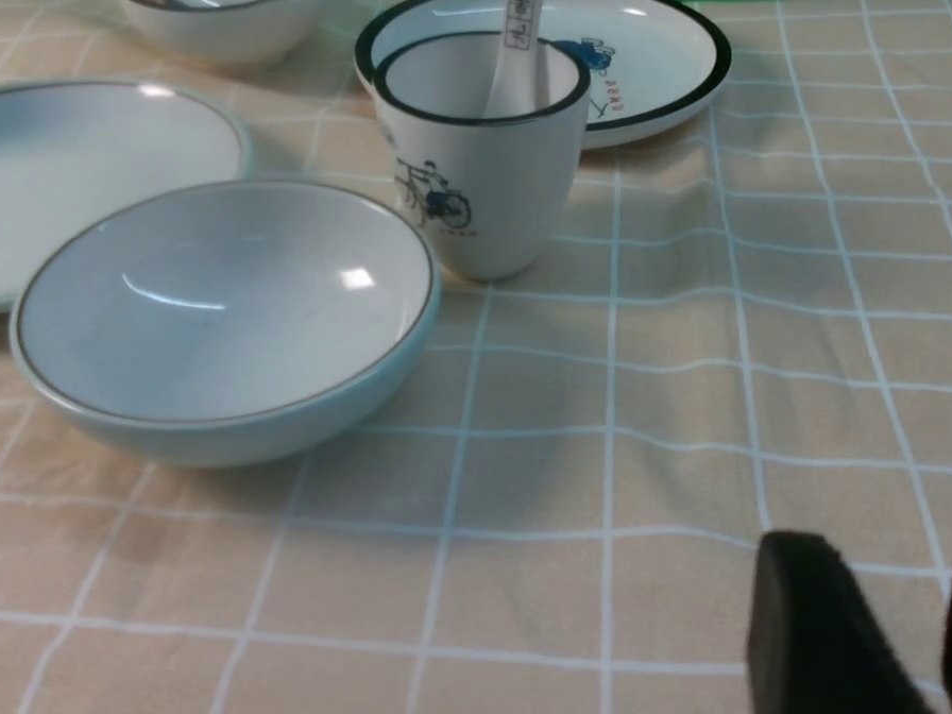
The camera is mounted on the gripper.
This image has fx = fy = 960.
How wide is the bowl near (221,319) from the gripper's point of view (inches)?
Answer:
4.9 inches
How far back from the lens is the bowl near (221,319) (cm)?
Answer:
35.3 centimetres
